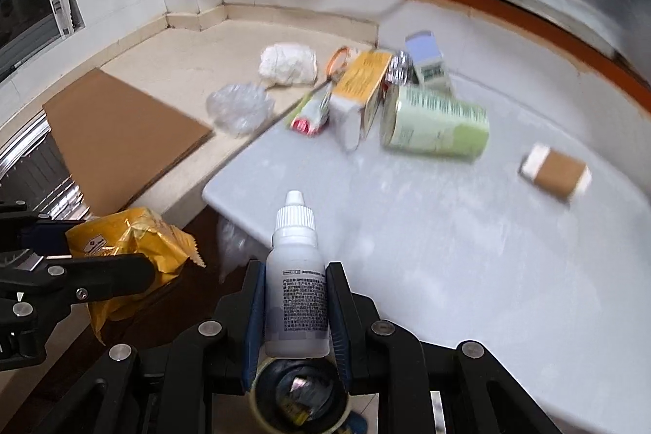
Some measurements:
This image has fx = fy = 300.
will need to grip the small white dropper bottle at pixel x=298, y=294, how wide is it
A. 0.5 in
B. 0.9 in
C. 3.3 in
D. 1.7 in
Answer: B
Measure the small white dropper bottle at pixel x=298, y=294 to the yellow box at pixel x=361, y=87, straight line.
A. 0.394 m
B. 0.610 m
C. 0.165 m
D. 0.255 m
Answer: D
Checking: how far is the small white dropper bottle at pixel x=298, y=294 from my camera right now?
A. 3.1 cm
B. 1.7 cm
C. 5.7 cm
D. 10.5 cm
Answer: D
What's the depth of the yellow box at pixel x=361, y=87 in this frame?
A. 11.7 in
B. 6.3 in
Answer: A
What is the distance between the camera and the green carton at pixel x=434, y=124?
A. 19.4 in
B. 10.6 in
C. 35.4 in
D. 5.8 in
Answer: B
